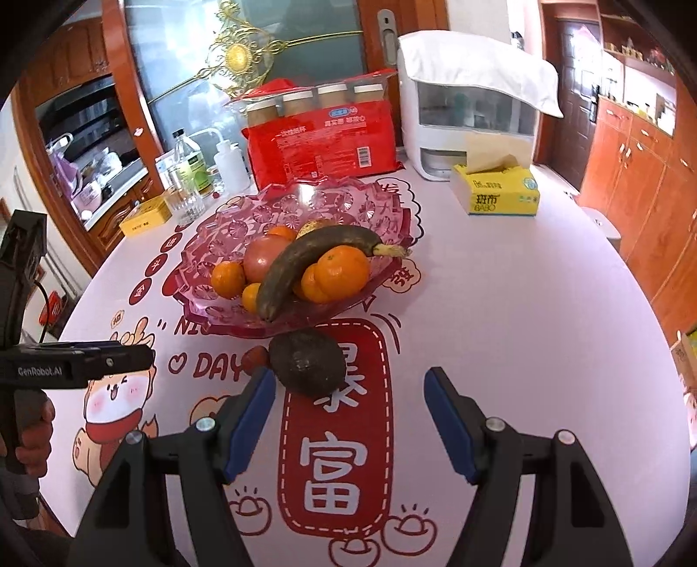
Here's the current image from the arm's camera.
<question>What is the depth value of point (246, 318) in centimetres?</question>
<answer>24.9</answer>
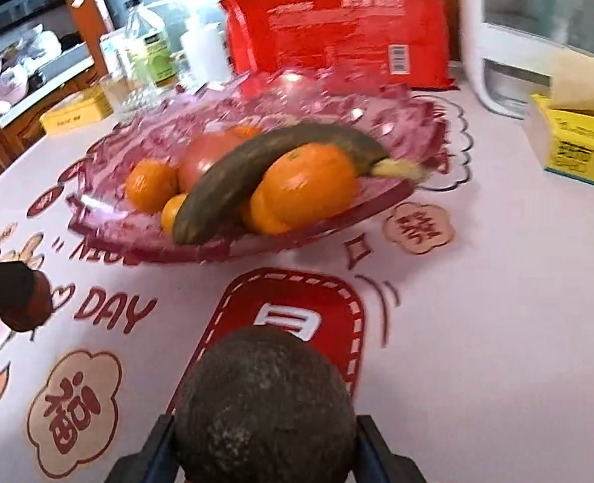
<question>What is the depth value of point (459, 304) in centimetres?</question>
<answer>20.6</answer>
